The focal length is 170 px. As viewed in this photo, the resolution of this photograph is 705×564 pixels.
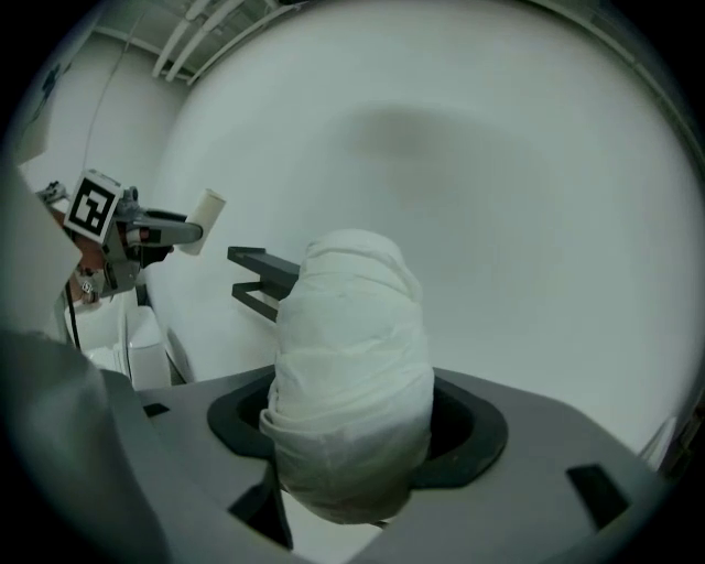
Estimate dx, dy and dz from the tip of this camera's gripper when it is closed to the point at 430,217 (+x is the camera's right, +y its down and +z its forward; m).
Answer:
(0.121, -0.147, 0.115)

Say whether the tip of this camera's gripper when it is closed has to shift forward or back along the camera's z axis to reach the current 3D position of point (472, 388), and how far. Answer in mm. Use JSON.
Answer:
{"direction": "back", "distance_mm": 46}

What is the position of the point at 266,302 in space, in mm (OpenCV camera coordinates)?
(-191, 45, 345)

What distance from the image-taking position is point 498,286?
0.197 meters

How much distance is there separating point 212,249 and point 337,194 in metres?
0.433

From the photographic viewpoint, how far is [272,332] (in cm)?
35.1

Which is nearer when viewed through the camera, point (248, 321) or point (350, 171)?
point (350, 171)

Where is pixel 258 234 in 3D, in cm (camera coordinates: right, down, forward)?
(-20.9, -10.7, 33.6)

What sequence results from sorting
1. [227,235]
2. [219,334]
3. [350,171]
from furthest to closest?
[219,334]
[227,235]
[350,171]

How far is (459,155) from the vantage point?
0.194 metres

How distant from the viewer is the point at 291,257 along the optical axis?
0.309m

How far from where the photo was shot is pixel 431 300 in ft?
0.763

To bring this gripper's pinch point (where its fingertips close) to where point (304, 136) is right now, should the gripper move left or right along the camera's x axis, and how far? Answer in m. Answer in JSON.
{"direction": "left", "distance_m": 0.092}

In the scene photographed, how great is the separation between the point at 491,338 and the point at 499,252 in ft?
0.424

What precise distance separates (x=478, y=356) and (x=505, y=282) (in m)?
0.120

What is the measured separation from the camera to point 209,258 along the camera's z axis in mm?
427

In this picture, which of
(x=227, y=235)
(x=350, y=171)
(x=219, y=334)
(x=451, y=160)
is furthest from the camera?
(x=219, y=334)

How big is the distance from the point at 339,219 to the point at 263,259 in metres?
0.140

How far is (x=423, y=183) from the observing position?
0.718 feet

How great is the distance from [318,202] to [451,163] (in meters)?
0.227

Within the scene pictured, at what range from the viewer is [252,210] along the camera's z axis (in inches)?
13.32

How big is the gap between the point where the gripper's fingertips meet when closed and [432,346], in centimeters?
19.2

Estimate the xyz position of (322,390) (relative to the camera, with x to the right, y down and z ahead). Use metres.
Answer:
(-0.012, 0.044, 0.060)

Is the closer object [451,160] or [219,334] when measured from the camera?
[451,160]

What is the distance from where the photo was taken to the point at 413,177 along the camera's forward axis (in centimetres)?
22.3

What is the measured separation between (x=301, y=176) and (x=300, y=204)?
0.191 feet
